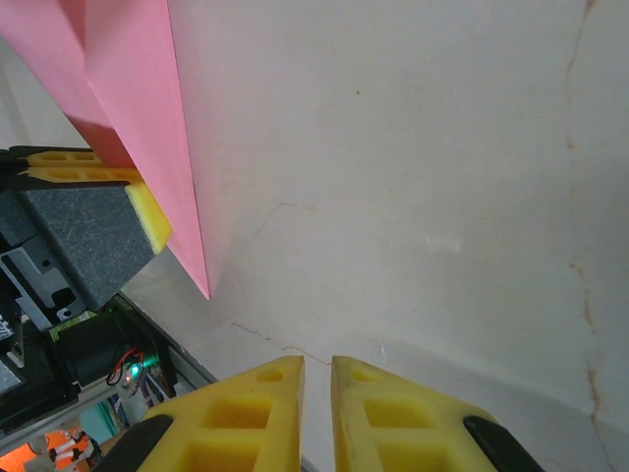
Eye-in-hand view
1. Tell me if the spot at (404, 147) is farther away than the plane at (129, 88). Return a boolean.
False
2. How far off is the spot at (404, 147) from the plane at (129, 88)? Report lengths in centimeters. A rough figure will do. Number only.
12
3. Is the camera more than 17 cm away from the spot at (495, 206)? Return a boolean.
False
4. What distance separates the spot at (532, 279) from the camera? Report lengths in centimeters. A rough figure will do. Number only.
8
